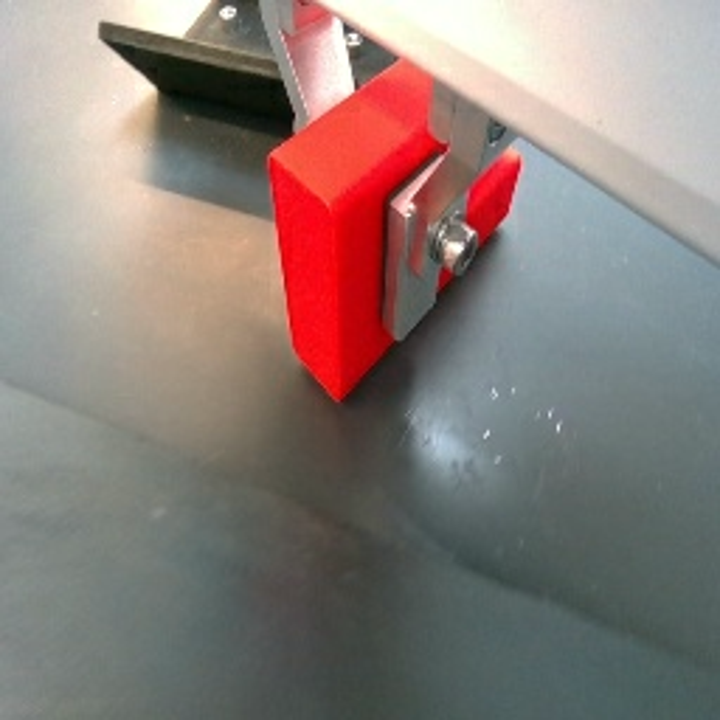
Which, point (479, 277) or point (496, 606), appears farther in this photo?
point (479, 277)

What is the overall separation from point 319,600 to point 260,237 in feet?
0.41

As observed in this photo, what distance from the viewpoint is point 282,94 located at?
0.19m

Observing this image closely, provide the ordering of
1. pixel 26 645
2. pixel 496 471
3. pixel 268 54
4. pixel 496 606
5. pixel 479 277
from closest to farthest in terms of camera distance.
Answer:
pixel 26 645 → pixel 496 606 → pixel 496 471 → pixel 479 277 → pixel 268 54

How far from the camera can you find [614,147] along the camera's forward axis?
0.06 m

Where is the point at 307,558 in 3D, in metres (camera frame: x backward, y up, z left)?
(-0.108, -0.037, 0.011)

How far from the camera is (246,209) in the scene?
195 mm

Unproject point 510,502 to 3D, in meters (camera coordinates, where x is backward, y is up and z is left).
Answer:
(-0.138, -0.034, -0.050)

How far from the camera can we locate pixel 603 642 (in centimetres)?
10.7

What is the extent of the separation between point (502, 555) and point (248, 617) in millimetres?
79

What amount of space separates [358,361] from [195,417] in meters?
0.06

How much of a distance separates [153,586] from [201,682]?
0.85 inches

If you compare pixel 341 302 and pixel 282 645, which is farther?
pixel 341 302

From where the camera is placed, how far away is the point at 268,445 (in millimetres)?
146

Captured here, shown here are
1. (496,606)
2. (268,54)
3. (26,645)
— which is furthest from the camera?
(268,54)

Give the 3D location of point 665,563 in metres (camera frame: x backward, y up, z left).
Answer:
(-0.130, -0.046, -0.094)

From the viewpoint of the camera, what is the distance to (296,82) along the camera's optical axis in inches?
5.09

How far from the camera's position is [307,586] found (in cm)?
10.0

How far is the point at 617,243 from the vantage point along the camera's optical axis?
188 mm

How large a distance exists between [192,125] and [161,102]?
0.082 feet

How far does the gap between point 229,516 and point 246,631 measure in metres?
0.03

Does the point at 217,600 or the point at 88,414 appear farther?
the point at 88,414

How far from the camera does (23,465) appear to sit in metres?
0.11
